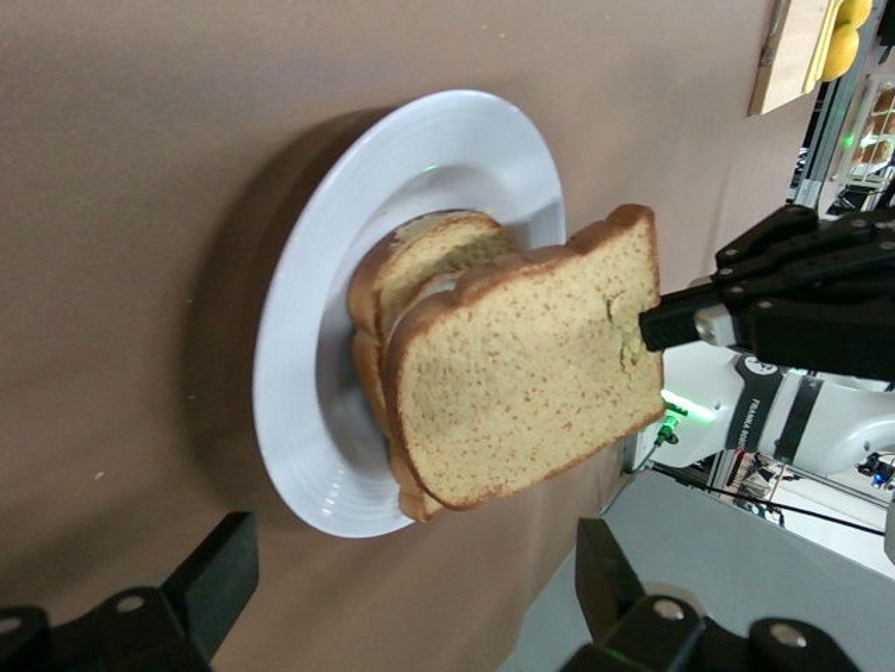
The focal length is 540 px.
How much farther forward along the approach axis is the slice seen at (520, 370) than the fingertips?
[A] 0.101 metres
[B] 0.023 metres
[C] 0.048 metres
[A] 0.101 metres
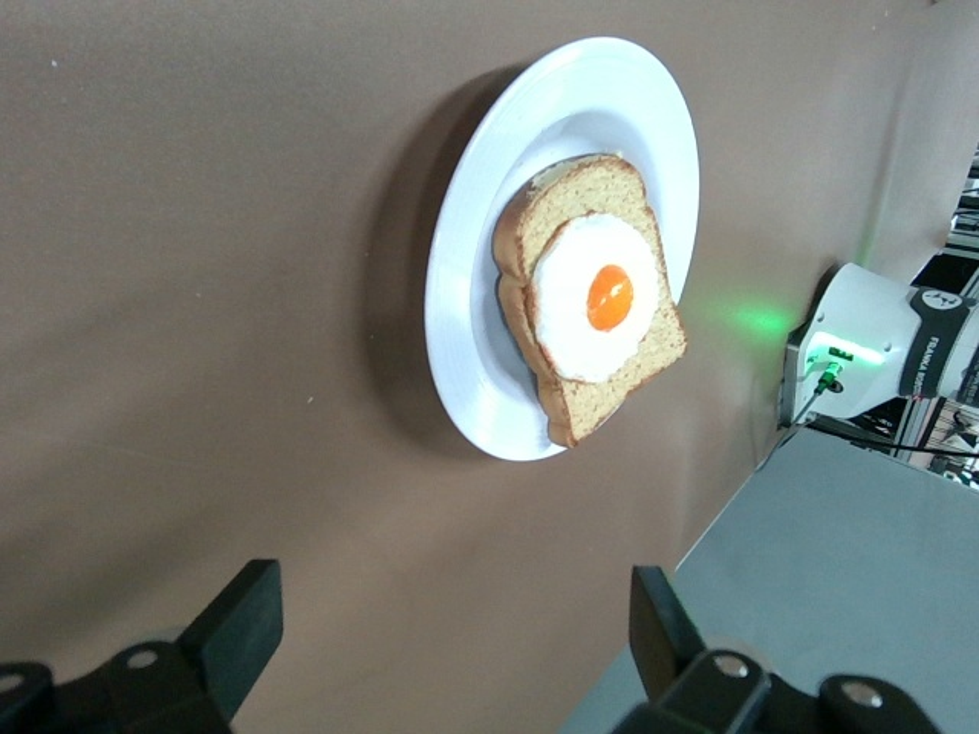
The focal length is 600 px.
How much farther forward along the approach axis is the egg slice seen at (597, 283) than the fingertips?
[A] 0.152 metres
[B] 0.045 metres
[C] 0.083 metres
[A] 0.152 metres
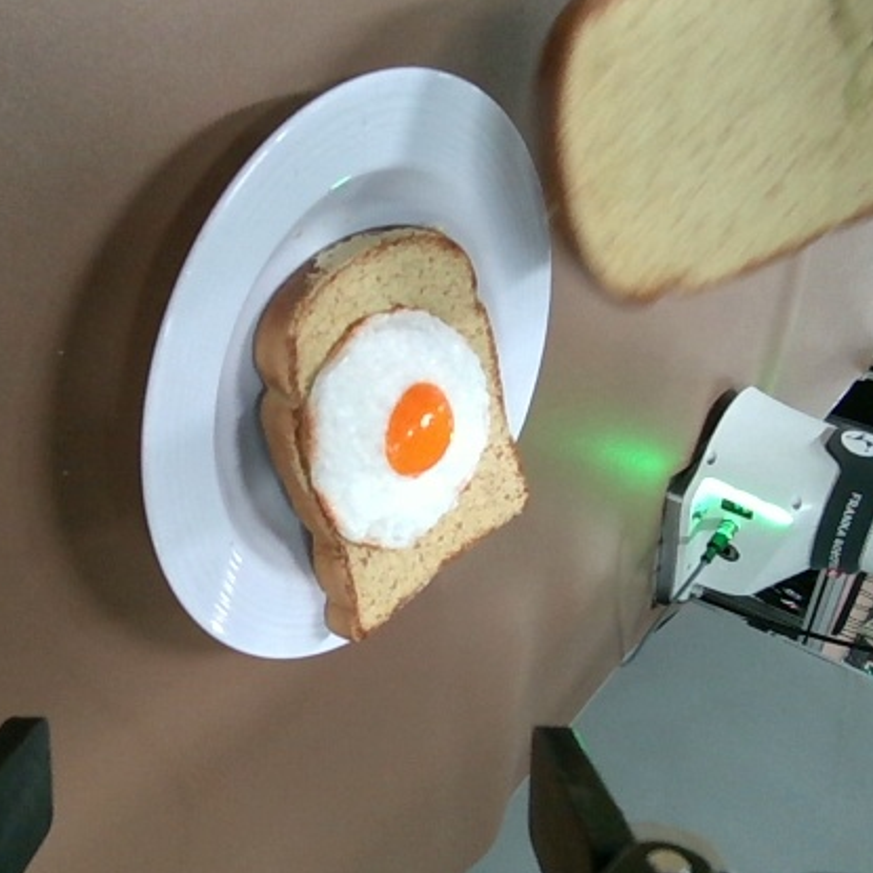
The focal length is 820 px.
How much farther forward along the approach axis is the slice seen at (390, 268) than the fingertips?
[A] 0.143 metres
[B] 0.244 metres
[A] 0.143 metres
